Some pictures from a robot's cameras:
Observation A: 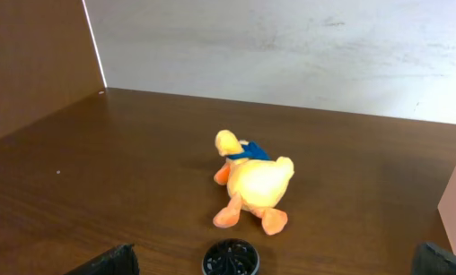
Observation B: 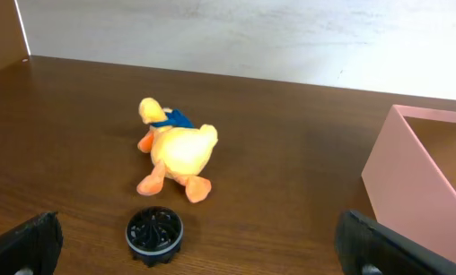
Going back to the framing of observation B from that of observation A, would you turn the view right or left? right
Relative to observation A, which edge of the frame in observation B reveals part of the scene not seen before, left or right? right
